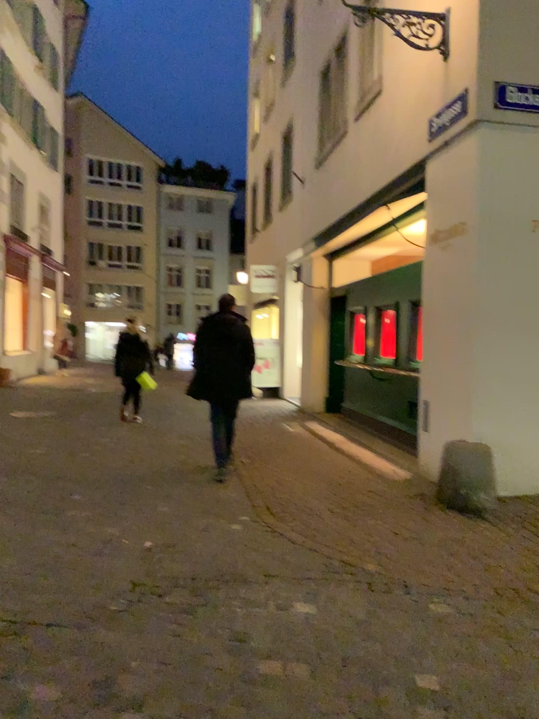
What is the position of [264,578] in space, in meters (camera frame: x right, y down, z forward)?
(-0.02, 1.19, 3.14)

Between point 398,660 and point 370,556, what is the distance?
1.11 meters

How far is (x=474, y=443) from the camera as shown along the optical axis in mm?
4844

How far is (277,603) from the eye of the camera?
285 centimetres

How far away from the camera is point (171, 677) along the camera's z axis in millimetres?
2223

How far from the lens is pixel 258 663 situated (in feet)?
7.65

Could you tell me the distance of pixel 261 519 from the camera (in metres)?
4.16

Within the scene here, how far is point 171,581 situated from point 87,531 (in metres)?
0.94

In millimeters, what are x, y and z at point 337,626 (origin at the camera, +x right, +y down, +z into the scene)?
(304, 1217, 2648)

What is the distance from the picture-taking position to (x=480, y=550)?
12.0ft

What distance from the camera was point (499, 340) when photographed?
477 centimetres

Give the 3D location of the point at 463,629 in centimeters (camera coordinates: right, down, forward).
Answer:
(88, 125, 269)

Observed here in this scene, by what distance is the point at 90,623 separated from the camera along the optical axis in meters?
2.58

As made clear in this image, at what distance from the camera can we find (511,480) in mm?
4711

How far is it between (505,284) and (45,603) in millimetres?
3932
